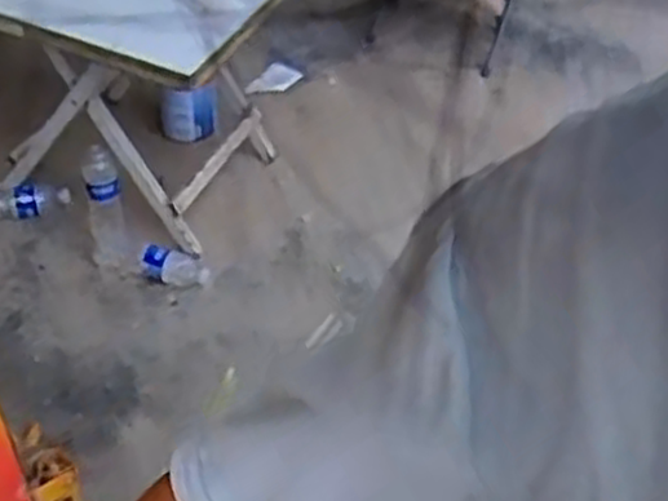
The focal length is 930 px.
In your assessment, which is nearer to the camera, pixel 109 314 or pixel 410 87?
pixel 109 314

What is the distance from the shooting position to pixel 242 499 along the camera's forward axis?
44.1 cm

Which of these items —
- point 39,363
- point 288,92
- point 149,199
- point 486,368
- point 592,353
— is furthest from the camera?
point 288,92

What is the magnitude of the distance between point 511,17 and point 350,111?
574 mm

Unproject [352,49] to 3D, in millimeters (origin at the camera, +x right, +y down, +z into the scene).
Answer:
(45, -496, 2294)

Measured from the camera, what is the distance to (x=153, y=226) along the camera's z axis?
1.75 metres

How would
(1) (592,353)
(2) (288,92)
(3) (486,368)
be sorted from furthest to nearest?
(2) (288,92) → (3) (486,368) → (1) (592,353)

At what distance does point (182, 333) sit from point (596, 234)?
1.42m

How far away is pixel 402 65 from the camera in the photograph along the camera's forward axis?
230.7 centimetres

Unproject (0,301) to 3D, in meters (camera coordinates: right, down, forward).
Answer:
(-0.591, 0.090, 1.659)

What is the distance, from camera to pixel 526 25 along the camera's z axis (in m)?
2.47

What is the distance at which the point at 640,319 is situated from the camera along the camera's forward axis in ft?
0.84

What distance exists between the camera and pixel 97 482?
146.0 cm

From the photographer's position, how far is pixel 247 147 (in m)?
2.02

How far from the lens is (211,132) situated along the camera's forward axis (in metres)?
2.02

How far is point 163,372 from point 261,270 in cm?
29.5

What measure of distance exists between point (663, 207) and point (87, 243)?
1625mm

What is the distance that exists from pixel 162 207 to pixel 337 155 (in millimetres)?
499

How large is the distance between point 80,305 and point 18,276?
0.14 meters

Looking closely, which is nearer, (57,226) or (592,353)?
(592,353)

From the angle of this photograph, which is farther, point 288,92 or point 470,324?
point 288,92

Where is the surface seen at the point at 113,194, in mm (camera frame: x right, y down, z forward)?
(-410, -104, 1735)

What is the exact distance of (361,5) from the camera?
238.8 cm
